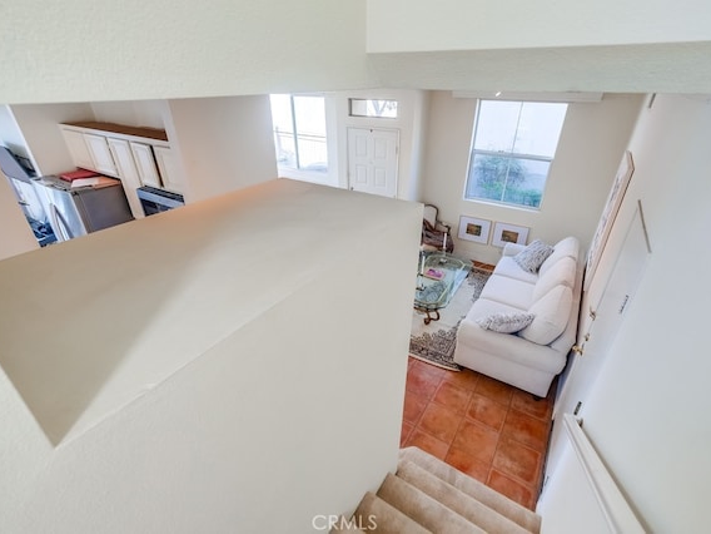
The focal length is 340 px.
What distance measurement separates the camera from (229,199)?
1.40m

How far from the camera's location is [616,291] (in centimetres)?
206

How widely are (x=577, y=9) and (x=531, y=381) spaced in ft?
10.4

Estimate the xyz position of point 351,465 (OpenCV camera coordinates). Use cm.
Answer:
(-2, 92, 157)

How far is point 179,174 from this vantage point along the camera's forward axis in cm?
265

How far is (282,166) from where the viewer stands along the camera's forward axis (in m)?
6.91

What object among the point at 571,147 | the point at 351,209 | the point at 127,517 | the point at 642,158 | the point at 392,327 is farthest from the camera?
the point at 571,147

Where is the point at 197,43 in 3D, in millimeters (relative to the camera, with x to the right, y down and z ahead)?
(-240, -340, 523)

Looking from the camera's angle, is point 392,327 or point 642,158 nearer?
point 392,327

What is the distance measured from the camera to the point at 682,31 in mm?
609

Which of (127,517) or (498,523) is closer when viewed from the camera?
(127,517)

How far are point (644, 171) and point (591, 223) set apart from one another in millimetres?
2693

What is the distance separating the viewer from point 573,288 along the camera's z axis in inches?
141

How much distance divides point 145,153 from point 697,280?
12.3ft

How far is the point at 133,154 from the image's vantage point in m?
3.19

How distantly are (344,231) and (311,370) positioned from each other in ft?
1.48

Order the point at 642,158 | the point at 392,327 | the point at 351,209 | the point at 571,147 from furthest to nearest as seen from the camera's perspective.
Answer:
the point at 571,147, the point at 642,158, the point at 392,327, the point at 351,209

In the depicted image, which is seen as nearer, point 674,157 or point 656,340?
point 656,340

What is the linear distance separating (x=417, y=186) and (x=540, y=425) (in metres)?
3.87

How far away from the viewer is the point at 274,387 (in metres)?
0.89

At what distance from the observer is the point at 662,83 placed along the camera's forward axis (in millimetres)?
748

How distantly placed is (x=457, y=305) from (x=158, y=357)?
14.0 feet

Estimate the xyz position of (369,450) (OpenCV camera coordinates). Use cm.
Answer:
(8, 94, 173)
